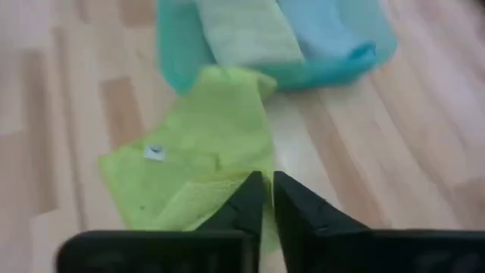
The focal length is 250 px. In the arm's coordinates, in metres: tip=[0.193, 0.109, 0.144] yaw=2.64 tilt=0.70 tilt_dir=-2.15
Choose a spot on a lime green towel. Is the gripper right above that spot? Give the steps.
Lime green towel: pixel (209, 145)
Spot straight below the gripper: (244, 205)
Offset right in the picture ≈ -0.039 m
Offset up in the picture ≈ 0.062 m
Picture right, in the arm's axes = (cos(yaw), sin(yaw)) = (cos(2.64), sin(2.64)) = (-0.877, 0.481)
Picture up, in the arm's axes = (-sin(yaw), cos(yaw)) = (-0.481, -0.877)
Move = offset right * picture right + offset up * picture up = -0.039 * (-0.877, 0.481) + 0.062 * (-0.481, -0.877) = (0.004, -0.073) m
Goal = tip + move = (0.193, 0.109) + (0.004, -0.073) = (0.197, 0.036) m
Distance to move = sqrt(0.004^2 + (-0.073)^2) = 0.073 m
Lined up (within 0.02 m)? 0.073 >= 0.02, so no
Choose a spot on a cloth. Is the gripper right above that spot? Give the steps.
Cloth: pixel (251, 39)
Spot straight below the gripper: (244, 205)
Offset right in the picture ≈ 0.005 m
Offset up in the picture ≈ 0.176 m
Picture right, in the arm's axes = (cos(yaw), sin(yaw)) = (cos(2.64), sin(2.64)) = (-0.877, 0.481)
Picture up, in the arm's axes = (-sin(yaw), cos(yaw)) = (-0.481, -0.877)
Move = offset right * picture right + offset up * picture up = 0.005 * (-0.877, 0.481) + 0.176 * (-0.481, -0.877) = (-0.089, -0.152) m
Goal = tip + move = (0.193, 0.109) + (-0.089, -0.152) = (0.104, -0.043) m
Distance to move = sqrt((-0.089)^2 + (-0.152)^2) = 0.176 m
Lined up (within 0.02 m)? 0.176 >= 0.02, so no
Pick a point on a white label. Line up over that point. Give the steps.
White label: pixel (154, 150)
Spot straight below the gripper: (244, 205)
Offset right in the picture ≈ -0.099 m
Offset up in the picture ≈ 0.056 m
Picture right, in the arm's axes = (cos(yaw), sin(yaw)) = (cos(2.64), sin(2.64)) = (-0.877, 0.481)
Picture up, in the arm's axes = (-sin(yaw), cos(yaw)) = (-0.481, -0.877)
Move = offset right * picture right + offset up * picture up = -0.099 * (-0.877, 0.481) + 0.056 * (-0.481, -0.877) = (0.060, -0.097) m
Goal = tip + move = (0.193, 0.109) + (0.060, -0.097) = (0.253, 0.012) m
Distance to move = sqrt(0.060^2 + (-0.097)^2) = 0.114 m
Lined up already (within 0.02 m)? 0.114 >= 0.02, so no
